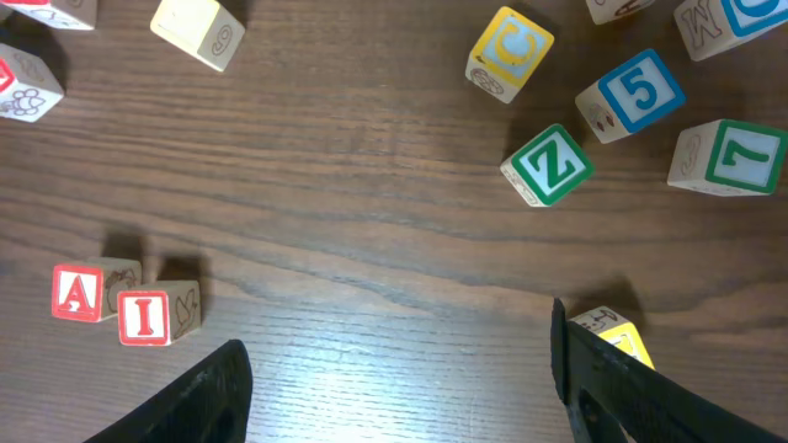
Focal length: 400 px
Query: To grab the red-edged block at pixel (x=160, y=307), do I steer left or right?
Result: left
Query: left or right of the gripper, the yellow block at pixel (x=512, y=47)?
Result: right
Query: If we only count the gripper's forward direction, how far is the red-edged block at pixel (x=160, y=307) from the fingertips? (Unit: centimetres) Digits only.
Result: 10.1
